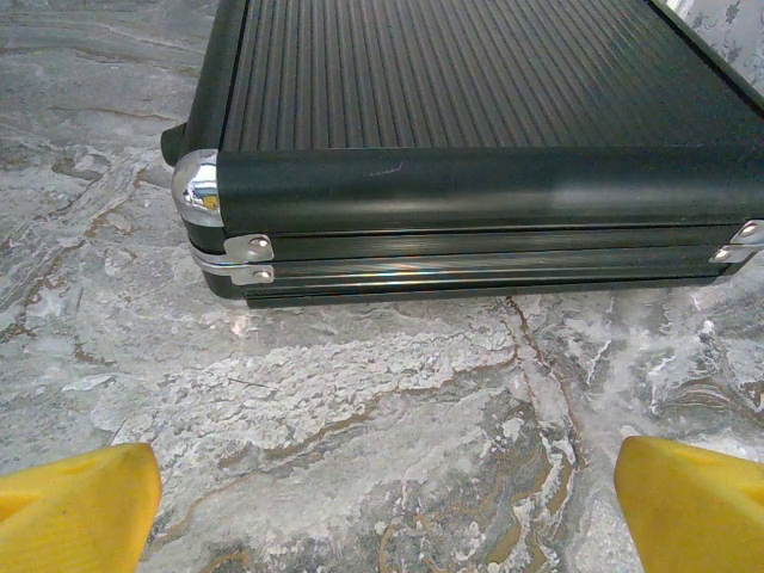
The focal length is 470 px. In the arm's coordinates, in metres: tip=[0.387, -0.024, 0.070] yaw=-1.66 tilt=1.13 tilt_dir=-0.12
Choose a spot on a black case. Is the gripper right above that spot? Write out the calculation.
Black case: at (373, 149)
Spot straight below the gripper: (378, 526)
Error right in the image: about -0.003 m
Error up in the image: about 0.084 m
Image right, in the arm's axes = (cos(yaw), sin(yaw)) = (cos(-1.66), sin(-1.66)) = (-0.089, -0.996)
Image up, in the arm's axes = (-sin(yaw), cos(yaw)) = (0.996, -0.089)
Move = error right * image right + error up * image up = -0.003 * (-0.089, -0.996) + 0.084 * (0.996, -0.089) = (0.084, -0.004) m
New position = tip + move = (0.387, -0.024) + (0.084, -0.004) = (0.471, -0.028) m
Length of the move = sqrt(0.084^2 + (-0.004)^2) = 0.084 m
Lined up (within 0.02 m)? 0.084 >= 0.02, so no
